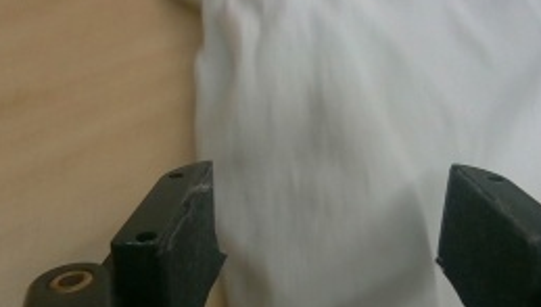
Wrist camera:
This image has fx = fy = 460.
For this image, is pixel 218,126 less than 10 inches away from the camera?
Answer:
yes
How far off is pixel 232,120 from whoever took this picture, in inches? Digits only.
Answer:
6.8
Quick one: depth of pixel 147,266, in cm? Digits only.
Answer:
7.2
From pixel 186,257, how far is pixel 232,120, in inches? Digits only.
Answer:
3.7
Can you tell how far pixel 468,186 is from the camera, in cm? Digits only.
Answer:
9.3
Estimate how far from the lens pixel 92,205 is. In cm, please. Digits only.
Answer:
14.6
